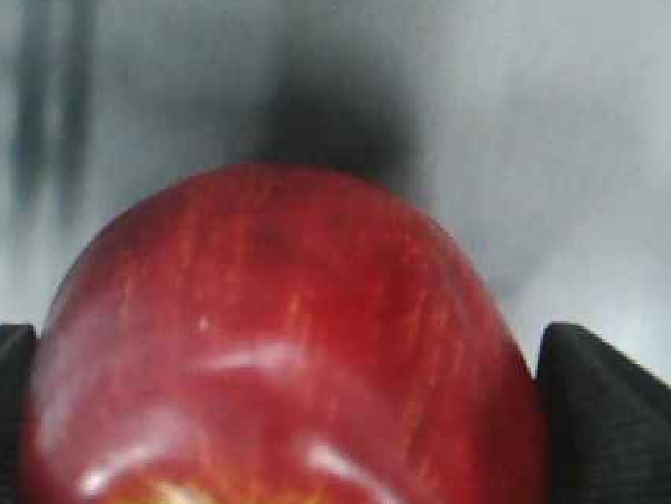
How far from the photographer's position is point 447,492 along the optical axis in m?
0.09

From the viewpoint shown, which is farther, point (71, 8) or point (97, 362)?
point (71, 8)

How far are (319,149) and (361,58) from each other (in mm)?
18

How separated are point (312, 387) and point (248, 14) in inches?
3.12

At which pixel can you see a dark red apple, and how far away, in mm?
[283, 418], 84 mm

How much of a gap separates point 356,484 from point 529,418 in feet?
0.09

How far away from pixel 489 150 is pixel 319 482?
0.08 m

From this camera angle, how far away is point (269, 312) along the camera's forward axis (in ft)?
0.30

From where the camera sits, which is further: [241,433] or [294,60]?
[294,60]

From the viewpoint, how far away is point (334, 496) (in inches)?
3.35

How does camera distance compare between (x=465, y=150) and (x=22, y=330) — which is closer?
(x=22, y=330)

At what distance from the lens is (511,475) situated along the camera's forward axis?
9.6 cm

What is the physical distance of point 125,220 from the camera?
108 millimetres

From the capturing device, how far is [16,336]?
0.11 m

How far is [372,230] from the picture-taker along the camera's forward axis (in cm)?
10.4

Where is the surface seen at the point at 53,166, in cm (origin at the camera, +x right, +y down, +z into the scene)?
(-5.5, -1.7, 14.9)

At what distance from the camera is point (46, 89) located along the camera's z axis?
14.5 cm

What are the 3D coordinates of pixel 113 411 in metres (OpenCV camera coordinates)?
(-0.025, 0.018, 0.087)
